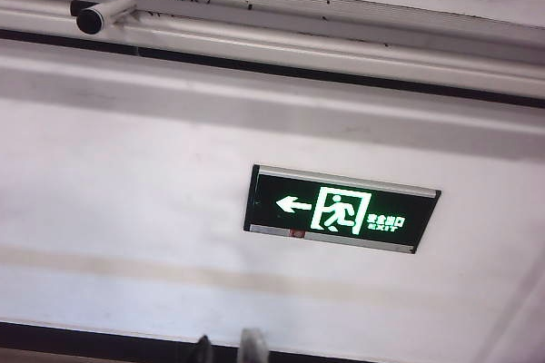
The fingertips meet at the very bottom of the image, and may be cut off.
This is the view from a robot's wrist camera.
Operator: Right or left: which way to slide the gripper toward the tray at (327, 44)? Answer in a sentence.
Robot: Relative to the end effector, the tray at (327, 44) falls on the right.
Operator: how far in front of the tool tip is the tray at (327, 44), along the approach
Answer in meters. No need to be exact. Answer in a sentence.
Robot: The forward offset of the tray at (327, 44) from the gripper's fingertips along the gripper's pointing direction is 0.32 m.
